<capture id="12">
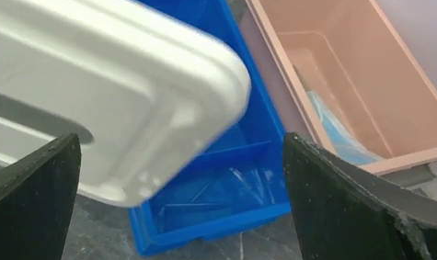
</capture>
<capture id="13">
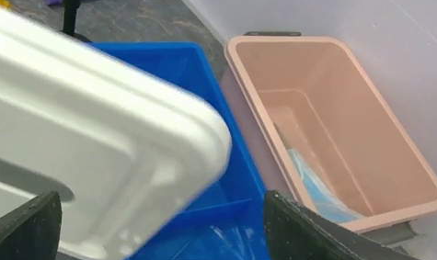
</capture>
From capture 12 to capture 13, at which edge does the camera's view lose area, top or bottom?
bottom
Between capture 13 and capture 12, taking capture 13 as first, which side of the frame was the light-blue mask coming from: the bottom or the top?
the bottom
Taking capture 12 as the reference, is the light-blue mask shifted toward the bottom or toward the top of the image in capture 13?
toward the bottom
